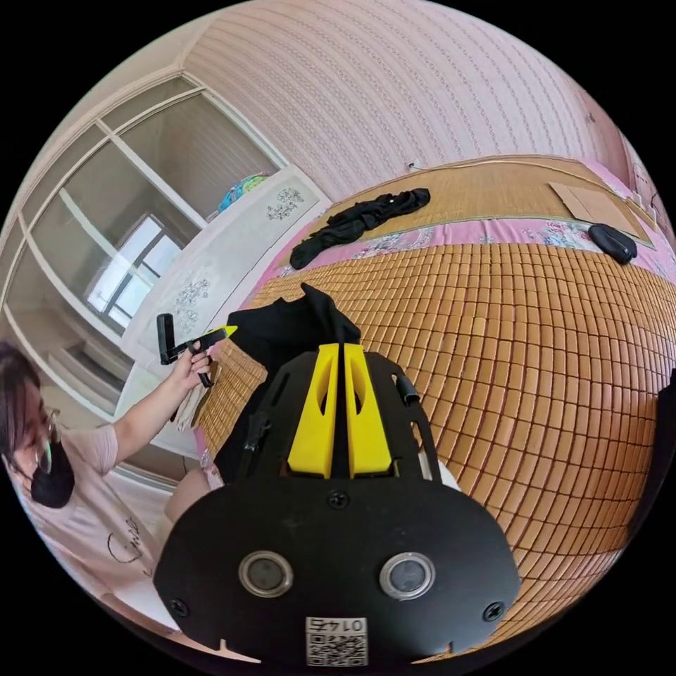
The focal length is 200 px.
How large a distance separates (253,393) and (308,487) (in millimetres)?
546

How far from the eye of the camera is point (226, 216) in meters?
1.027

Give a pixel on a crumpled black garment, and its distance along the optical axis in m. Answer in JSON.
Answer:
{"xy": [359, 217], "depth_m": 0.758}

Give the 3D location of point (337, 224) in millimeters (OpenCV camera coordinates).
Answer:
(8, -571, 837)

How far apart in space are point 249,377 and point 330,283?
1.350ft

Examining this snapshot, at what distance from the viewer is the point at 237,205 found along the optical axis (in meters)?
1.059

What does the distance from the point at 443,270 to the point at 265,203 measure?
138.0 cm

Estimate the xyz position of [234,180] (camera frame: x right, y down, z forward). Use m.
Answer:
(-0.865, -1.397, 1.202)

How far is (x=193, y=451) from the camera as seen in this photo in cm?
115.8

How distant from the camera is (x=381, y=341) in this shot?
0.386 m

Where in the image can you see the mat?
(535, 338)

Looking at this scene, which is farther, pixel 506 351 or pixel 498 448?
pixel 506 351

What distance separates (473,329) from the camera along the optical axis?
0.279 meters

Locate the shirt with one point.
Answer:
(282,327)

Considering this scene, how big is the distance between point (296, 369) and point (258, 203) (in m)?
1.550

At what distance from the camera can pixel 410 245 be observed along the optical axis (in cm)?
51.8

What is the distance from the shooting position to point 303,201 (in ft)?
4.373

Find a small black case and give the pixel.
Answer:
(611, 243)

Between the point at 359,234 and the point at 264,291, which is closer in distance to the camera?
the point at 359,234

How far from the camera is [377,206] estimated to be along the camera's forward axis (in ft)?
2.358

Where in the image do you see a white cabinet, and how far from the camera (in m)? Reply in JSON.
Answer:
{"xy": [211, 267], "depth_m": 1.029}

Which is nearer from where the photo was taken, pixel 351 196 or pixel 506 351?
pixel 506 351
